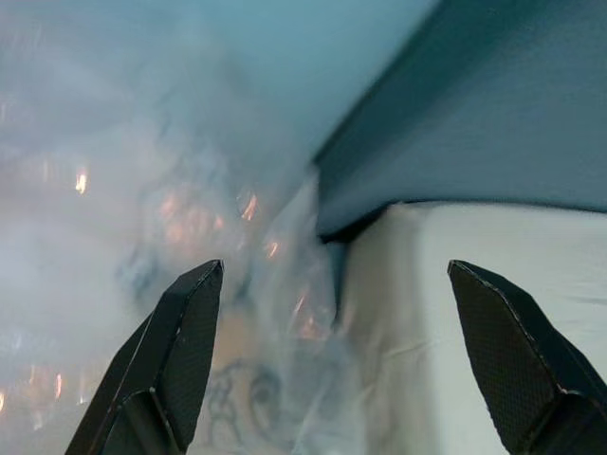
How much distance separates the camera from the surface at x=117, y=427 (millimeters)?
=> 63 millimeters
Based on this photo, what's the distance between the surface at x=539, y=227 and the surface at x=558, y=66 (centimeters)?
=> 27 centimeters
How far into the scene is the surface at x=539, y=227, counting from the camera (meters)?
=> 0.48 meters
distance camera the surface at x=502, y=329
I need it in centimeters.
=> 8 centimeters
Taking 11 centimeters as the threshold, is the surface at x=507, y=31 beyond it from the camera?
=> Yes
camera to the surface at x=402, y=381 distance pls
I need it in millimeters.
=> 401 millimeters
